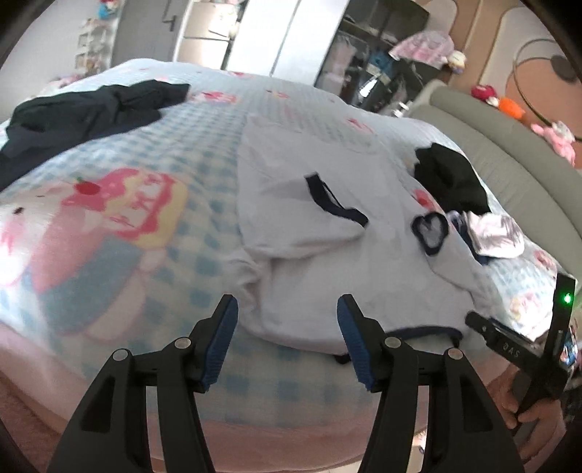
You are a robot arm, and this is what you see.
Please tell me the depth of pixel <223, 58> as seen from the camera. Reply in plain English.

Somewhere near 1.47 meters.

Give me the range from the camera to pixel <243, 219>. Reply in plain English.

It's 0.20 meters away.

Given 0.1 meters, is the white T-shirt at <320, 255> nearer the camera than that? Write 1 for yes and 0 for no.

0

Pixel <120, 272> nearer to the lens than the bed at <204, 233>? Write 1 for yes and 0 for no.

1

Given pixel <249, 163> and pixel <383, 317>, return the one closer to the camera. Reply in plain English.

I'd say pixel <383, 317>.

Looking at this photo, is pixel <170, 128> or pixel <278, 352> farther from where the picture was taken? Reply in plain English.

Pixel <170, 128> is more distant.

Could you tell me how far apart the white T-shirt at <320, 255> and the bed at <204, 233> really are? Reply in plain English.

I get 0.10 meters.

